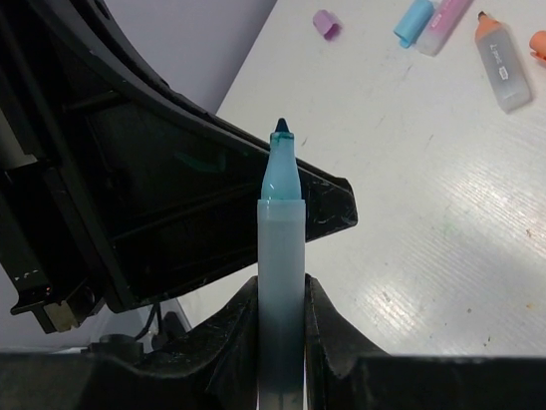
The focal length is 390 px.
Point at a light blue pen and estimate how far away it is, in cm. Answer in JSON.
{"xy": [282, 206], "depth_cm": 11.0}
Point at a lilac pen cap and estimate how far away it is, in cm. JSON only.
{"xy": [326, 22], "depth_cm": 48.1}
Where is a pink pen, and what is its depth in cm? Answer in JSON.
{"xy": [447, 15], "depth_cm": 37.4}
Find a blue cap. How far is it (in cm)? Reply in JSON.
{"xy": [408, 30], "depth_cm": 39.9}
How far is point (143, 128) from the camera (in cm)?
11.3
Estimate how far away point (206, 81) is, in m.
0.633
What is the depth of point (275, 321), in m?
0.116
